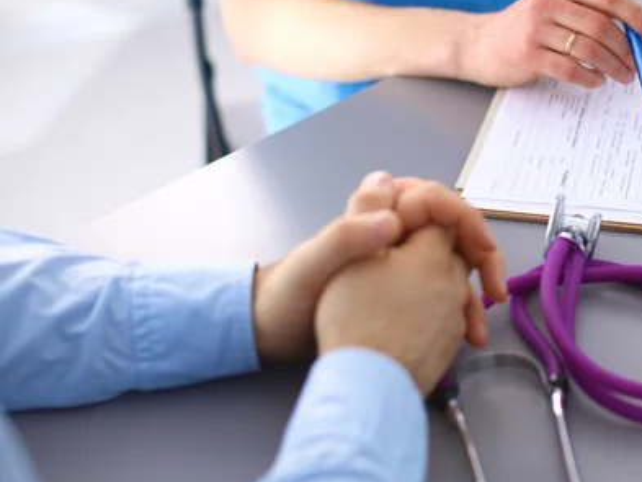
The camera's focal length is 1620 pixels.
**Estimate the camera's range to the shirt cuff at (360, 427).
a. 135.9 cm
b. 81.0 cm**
b

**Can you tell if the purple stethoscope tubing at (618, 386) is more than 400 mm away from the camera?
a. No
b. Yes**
b

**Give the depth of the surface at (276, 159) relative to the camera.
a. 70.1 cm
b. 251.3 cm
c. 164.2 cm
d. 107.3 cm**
d

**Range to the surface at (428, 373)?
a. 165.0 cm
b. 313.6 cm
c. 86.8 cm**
c

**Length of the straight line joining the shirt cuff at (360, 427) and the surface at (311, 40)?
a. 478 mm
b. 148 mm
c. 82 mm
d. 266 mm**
a

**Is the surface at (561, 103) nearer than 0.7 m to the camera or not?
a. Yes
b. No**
b

